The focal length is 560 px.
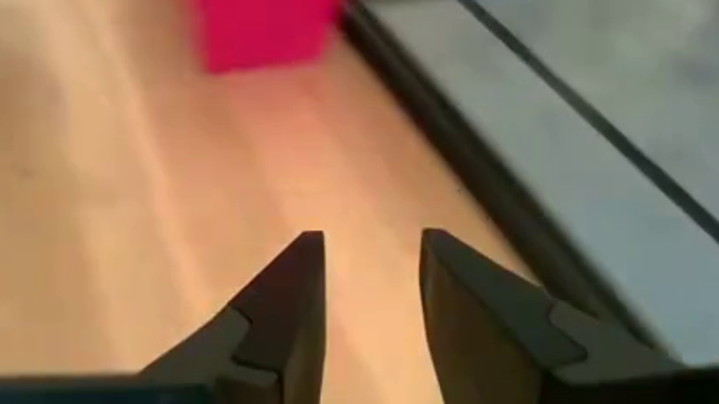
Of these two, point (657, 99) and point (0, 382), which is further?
point (657, 99)

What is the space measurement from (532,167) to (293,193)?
1.298 m

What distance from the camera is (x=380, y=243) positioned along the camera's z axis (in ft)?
0.946

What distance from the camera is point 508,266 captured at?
0.294 meters

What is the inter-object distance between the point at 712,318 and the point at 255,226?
135.7 cm

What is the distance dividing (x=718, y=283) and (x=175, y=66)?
1.438 m

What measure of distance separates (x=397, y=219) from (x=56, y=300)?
16.8cm

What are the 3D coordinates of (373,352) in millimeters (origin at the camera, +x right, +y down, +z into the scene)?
(6, 66, 252)

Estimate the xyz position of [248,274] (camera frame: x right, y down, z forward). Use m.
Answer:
(-0.053, 0.034, 0.263)

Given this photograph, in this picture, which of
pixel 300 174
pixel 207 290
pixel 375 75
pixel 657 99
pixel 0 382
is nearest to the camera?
pixel 0 382

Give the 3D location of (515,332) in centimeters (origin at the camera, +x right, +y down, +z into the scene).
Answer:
(1.8, 1.5, 6.8)

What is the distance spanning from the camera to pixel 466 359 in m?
0.083

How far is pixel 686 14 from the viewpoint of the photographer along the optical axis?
2195mm

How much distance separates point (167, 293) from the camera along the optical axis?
0.249 m

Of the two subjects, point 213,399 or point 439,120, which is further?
point 439,120

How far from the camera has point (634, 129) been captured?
1690mm

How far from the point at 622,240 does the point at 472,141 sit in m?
1.229

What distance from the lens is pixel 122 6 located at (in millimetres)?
368

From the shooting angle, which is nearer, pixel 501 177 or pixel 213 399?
pixel 213 399

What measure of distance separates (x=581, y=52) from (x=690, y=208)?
25.55 inches

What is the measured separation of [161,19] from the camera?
1.203ft

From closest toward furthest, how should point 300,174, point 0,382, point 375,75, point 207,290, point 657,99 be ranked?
point 0,382, point 207,290, point 300,174, point 375,75, point 657,99

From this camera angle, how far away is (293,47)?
1.139 feet
